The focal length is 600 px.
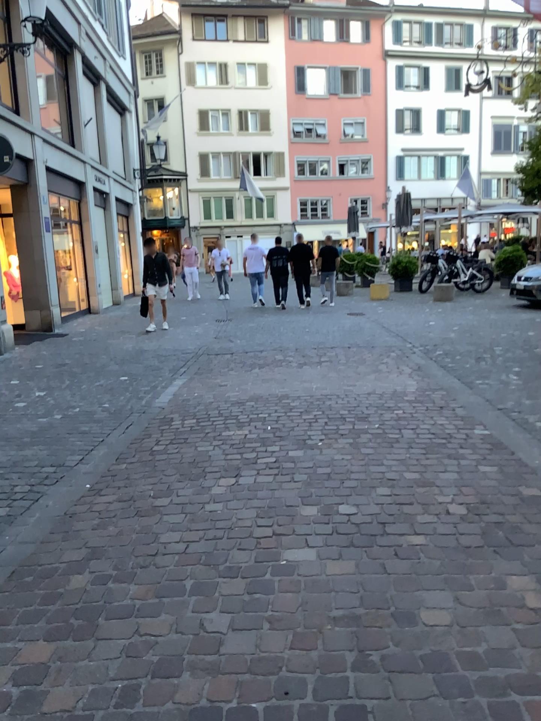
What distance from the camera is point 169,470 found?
3742 millimetres

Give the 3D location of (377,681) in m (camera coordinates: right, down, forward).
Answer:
(0.32, 0.97, 1.75)

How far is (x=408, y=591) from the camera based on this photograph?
7.23ft

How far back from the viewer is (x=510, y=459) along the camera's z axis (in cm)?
362

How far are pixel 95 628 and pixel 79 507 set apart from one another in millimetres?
1239

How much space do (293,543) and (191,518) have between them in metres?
0.61

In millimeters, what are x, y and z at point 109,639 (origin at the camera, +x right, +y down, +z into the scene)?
(-543, 978, 2035)

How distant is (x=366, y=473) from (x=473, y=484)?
1.93 ft

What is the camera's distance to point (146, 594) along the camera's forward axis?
7.54 feet

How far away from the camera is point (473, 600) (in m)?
2.14

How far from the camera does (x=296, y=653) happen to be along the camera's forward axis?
1.90m

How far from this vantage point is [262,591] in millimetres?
2262

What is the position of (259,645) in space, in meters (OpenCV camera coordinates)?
(-0.03, 0.96, 1.95)

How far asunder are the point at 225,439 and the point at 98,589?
200 cm

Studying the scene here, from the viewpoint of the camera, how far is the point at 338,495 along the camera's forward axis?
10.3 ft

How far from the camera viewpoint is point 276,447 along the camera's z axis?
404 centimetres
